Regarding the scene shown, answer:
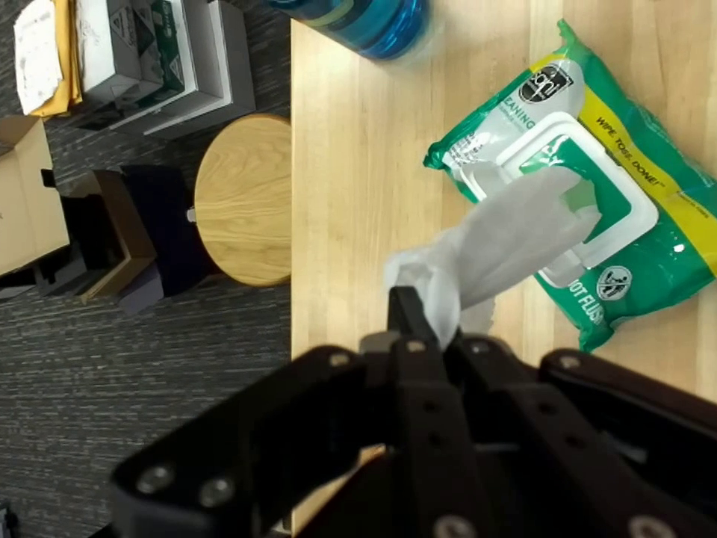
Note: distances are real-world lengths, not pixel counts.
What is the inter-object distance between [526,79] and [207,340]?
77.43 inches

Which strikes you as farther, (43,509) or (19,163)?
(43,509)

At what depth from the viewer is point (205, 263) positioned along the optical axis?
6.440 ft

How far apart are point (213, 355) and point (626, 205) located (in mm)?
1998

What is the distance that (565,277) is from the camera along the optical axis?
16.77 inches

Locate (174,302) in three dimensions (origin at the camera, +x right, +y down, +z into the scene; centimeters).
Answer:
(-78.6, 14.2, 228.8)

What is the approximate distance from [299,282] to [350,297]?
74 millimetres

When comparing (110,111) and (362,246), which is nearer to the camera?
(362,246)

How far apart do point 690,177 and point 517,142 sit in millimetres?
124

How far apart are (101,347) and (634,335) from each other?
2545mm

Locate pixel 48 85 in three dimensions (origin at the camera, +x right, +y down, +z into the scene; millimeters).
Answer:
(-940, -556, 1602)

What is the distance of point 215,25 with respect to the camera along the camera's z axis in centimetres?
186.7

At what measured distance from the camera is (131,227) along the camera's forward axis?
5.623 ft

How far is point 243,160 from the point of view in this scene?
1.09 m

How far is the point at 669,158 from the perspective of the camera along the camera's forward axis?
421mm

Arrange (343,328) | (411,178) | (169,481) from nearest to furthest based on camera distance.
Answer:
1. (169,481)
2. (411,178)
3. (343,328)

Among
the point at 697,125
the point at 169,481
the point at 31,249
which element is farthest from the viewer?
the point at 31,249

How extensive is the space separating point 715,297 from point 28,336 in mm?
3181

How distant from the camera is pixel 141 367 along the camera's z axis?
242.2 cm

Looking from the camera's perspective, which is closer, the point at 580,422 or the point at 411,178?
the point at 580,422

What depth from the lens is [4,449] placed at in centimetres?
306.9

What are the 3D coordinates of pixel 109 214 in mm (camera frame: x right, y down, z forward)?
(-787, -174, 1682)

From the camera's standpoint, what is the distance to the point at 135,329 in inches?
95.34
